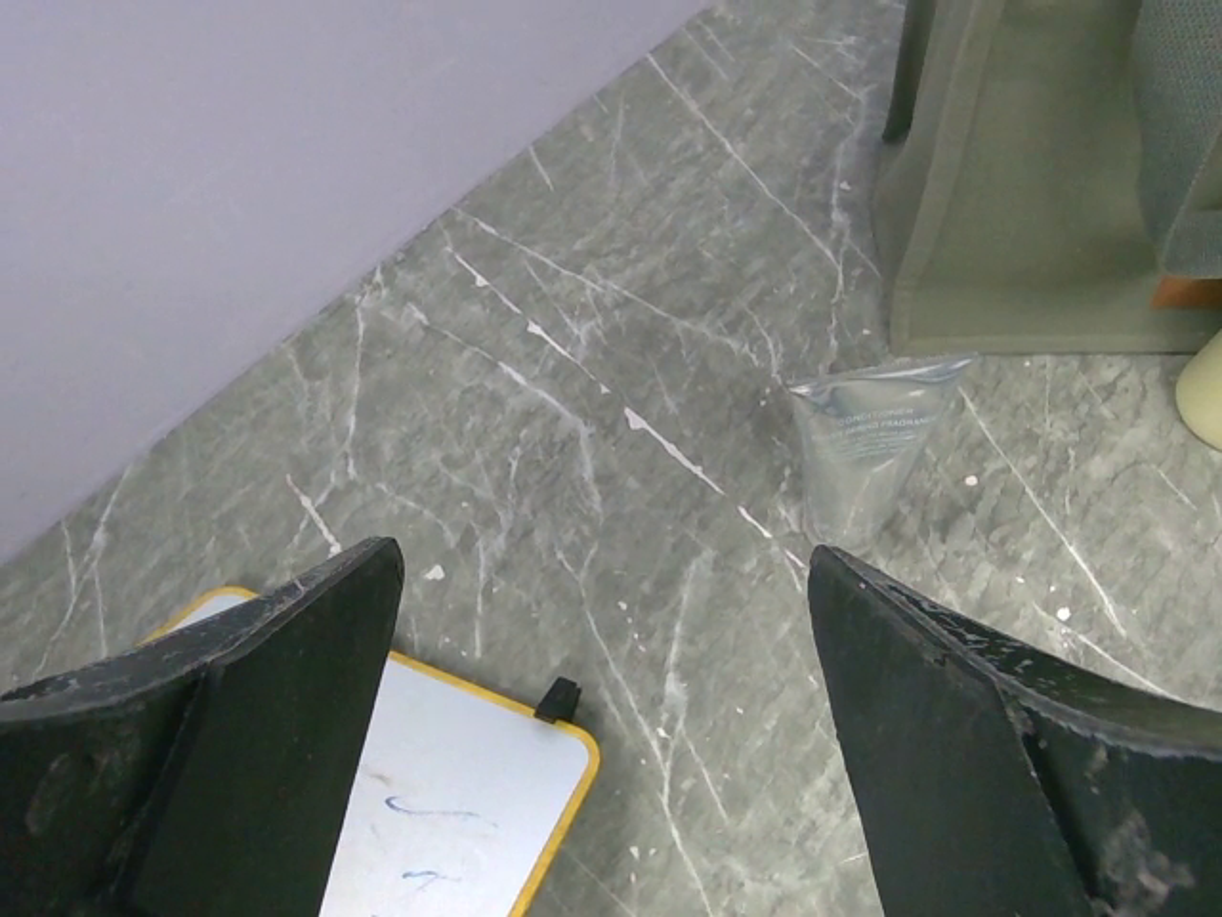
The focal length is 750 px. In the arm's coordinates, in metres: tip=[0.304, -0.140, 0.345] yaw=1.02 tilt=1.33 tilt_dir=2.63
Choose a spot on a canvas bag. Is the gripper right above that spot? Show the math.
Canvas bag: at (1051, 172)
Spot straight below the gripper: (718, 738)
Offset right in the picture ≈ 0.193 m
Offset up in the picture ≈ 0.252 m
Picture right, in the arm's axes = (cos(yaw), sin(yaw)) = (cos(1.02), sin(1.02)) = (0.523, 0.852)
Picture up, in the arm's axes = (-sin(yaw), cos(yaw)) = (-0.852, 0.523)
Move = offset right · picture right + offset up · picture up = 0.193 · (0.523, 0.852) + 0.252 · (-0.852, 0.523) = (-0.114, 0.296) m
Goal = tip + move = (0.304, -0.140) + (-0.114, 0.296) = (0.190, 0.156) m
Length of the move = √((-0.114)² + 0.296²) = 0.317 m
Lined up (within 0.02 m)? 0.317 ≥ 0.02, so no
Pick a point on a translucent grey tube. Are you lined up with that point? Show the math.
Translucent grey tube: at (867, 421)
Spot straight below the gripper: (718, 738)
Offset right in the picture ≈ 0.082 m
Offset up in the picture ≈ 0.114 m
Picture right, in the arm's axes = (cos(yaw), sin(yaw)) = (cos(1.02), sin(1.02)) = (0.523, 0.852)
Picture up, in the arm's axes = (-sin(yaw), cos(yaw)) = (-0.852, 0.523)
Move = offset right · picture right + offset up · picture up = 0.082 · (0.523, 0.852) + 0.114 · (-0.852, 0.523) = (-0.054, 0.129) m
Goal = tip + move = (0.304, -0.140) + (-0.054, 0.129) = (0.250, -0.011) m
Length of the move = √((-0.054)² + 0.129²) = 0.140 m
Lined up (within 0.02 m)? 0.140 ≥ 0.02, so no
